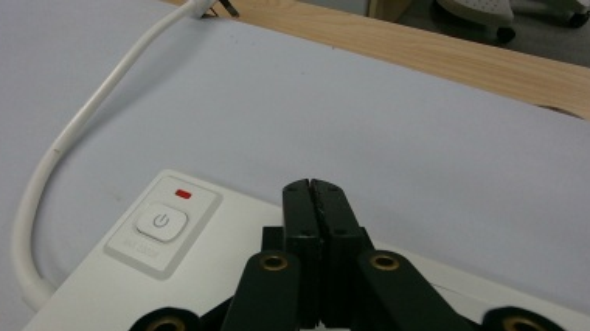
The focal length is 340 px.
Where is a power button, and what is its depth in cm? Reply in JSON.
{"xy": [163, 221], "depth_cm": 12.3}
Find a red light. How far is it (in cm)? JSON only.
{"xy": [180, 193], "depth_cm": 13.0}
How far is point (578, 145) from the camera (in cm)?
17.1
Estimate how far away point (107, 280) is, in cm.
11.1
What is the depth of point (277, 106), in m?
0.20
